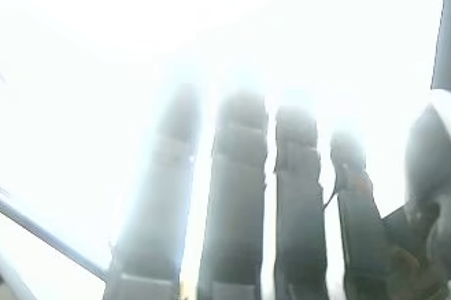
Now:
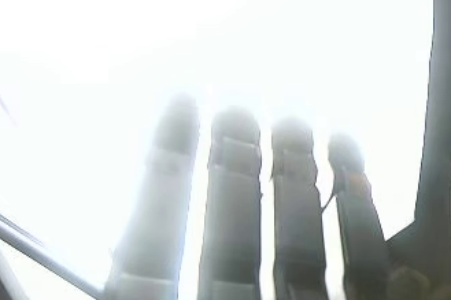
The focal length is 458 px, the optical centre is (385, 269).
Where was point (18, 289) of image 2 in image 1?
[2, 255]
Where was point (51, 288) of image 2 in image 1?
[37, 255]
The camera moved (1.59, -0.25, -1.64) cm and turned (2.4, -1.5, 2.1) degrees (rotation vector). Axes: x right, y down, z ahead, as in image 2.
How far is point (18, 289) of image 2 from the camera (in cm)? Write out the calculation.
Match in image 1: (2, 255)
Lens distortion: too large to triangulate
Depth: about 51.9 cm
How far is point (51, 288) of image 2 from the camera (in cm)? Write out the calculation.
Match in image 1: (37, 255)
Lens distortion: too large to triangulate
Depth: about 53.8 cm
